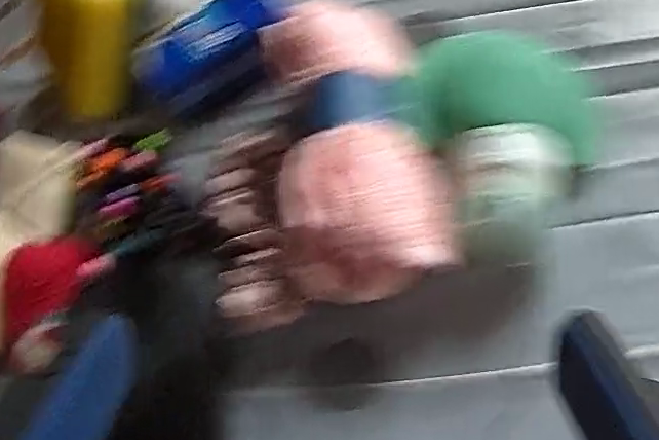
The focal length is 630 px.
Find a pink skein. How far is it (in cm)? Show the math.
Pixel: (362, 196)
Edges: (350, 123), (379, 299)
Size in the image = √((379 − 350)² + (299 − 123)²) = 178 px
True size ≈ 5.7 cm
Distance = focal length × true size ÷ size in the image = 630 × 5.7 ÷ 178 = 20.2 cm
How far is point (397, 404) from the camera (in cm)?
18.5
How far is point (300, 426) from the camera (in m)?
0.189
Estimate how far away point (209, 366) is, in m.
0.195
